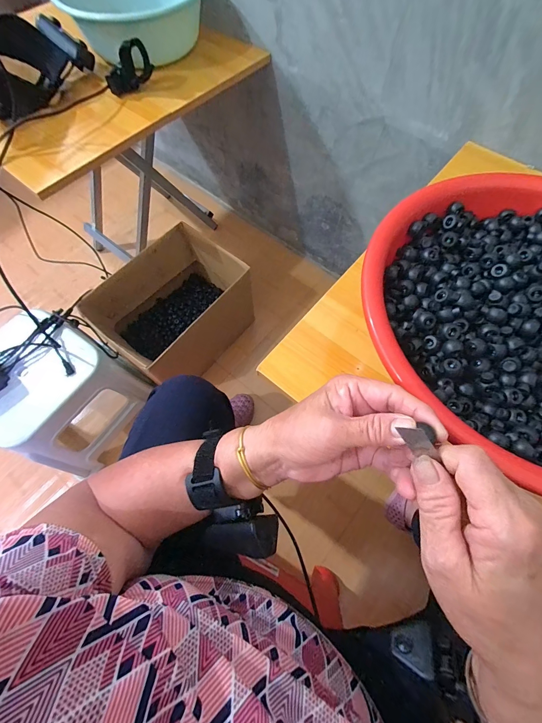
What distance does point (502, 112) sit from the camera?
505 millimetres

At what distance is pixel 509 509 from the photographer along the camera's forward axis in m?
0.146

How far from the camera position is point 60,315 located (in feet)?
2.238

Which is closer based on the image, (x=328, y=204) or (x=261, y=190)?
(x=328, y=204)

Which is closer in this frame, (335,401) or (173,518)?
(335,401)

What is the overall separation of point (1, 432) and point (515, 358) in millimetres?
796

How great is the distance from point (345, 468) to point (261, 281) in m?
0.944

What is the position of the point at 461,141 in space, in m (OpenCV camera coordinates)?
(0.355, -0.411, 0.564)

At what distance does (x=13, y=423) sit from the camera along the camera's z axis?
1.899ft

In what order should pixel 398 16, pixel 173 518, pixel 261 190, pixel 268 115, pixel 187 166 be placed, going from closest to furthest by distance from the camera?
pixel 173 518
pixel 398 16
pixel 268 115
pixel 261 190
pixel 187 166

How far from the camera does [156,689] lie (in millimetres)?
157

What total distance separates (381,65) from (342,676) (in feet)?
2.903

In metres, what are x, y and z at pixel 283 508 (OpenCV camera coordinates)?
(0.032, 0.379, 0.777)

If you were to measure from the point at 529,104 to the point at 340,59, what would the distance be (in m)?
0.356

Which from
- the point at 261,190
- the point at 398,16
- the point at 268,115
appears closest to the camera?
the point at 398,16

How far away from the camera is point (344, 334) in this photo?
396mm

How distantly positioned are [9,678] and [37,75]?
1012mm

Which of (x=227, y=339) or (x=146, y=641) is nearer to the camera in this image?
(x=146, y=641)

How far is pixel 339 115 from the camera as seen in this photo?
678mm

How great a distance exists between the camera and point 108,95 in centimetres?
64.6

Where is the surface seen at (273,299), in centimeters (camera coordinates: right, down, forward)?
(0.9, -21.4, 104.9)

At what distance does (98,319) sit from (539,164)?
976 mm

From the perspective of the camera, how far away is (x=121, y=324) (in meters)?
0.870
